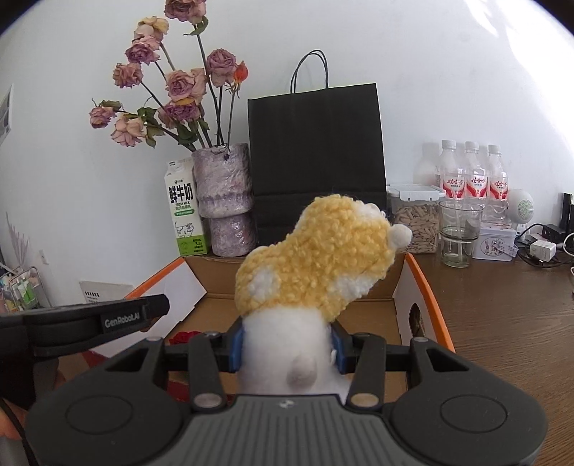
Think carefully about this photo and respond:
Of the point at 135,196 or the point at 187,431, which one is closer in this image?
the point at 187,431

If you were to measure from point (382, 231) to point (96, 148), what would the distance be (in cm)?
97.9

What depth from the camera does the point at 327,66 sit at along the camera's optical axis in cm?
47.2

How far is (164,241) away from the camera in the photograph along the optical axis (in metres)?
0.75

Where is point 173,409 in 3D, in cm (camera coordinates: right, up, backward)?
(-2.6, -3.4, -5.0)

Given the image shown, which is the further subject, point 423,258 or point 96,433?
point 423,258

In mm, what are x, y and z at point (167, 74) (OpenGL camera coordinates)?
(-214, 329, -356)

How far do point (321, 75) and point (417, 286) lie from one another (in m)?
0.48

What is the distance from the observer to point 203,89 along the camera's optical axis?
39.1cm

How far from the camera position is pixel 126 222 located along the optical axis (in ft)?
2.50

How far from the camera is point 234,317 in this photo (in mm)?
352

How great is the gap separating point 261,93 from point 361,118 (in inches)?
10.19

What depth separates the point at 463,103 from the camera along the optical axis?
42.3cm

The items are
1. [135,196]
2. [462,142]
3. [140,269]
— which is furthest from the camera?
[140,269]

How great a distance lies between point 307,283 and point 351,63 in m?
0.57

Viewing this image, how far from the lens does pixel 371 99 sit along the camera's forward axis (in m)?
0.39

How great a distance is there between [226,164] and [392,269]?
0.37 m

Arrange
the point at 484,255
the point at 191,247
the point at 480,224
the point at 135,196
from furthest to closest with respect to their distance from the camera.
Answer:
1. the point at 135,196
2. the point at 191,247
3. the point at 484,255
4. the point at 480,224

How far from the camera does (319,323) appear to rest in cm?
11.1

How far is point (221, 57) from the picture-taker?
0.36 meters

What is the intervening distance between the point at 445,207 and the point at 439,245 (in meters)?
0.09

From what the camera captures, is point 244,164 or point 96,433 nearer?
point 96,433

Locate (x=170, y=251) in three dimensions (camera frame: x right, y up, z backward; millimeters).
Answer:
(-355, 23, -758)
